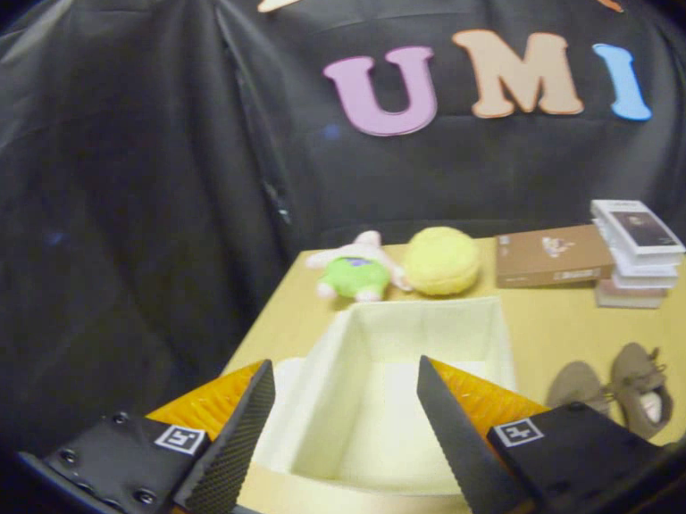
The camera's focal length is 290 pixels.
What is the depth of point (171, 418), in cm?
7.5
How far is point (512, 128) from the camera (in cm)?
69.5
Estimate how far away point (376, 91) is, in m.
0.759
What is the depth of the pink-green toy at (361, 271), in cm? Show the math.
True span ≈ 17.7 cm
Edges: (316, 291), (391, 259)
Span in the image = sqrt((391 - 316)^2 + (291 - 259)^2) = 82 px
Distance from the camera = focal length * true span / span in the image = 290 * 17.7 / 82 = 62.6 cm
